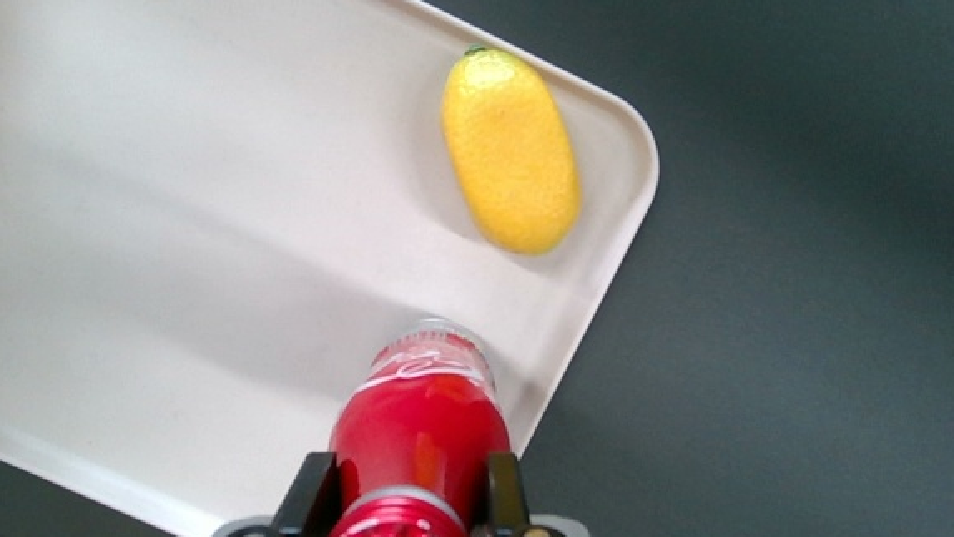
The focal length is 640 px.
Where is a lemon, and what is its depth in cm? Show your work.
Pixel: (504, 128)
Edge pixels: (476, 46), (544, 251)
Apparent size = √((544 - 476)² + (251 - 46)²) = 216 px
True size ≈ 8.6 cm
Distance from the camera = focal length × true size / apparent size = 640 × 8.6 / 216 = 25.5 cm
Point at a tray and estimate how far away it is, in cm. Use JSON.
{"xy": [181, 200], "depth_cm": 29.0}
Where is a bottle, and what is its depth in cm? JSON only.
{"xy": [414, 436], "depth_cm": 14.2}
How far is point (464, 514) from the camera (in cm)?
13.1
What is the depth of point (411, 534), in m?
0.110
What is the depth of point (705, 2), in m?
0.279
